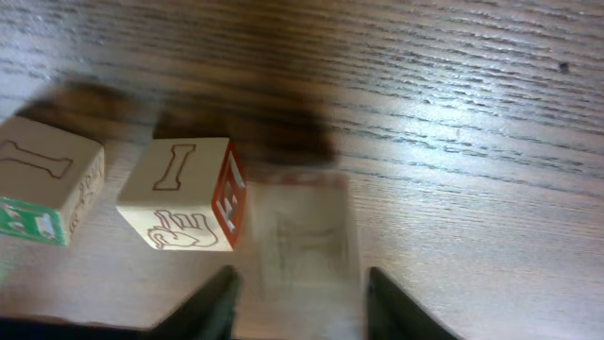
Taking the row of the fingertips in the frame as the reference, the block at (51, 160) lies above it.
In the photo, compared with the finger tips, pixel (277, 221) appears higher.
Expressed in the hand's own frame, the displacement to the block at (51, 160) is 8 centimetres left, 3 centimetres up and 2 centimetres forward.
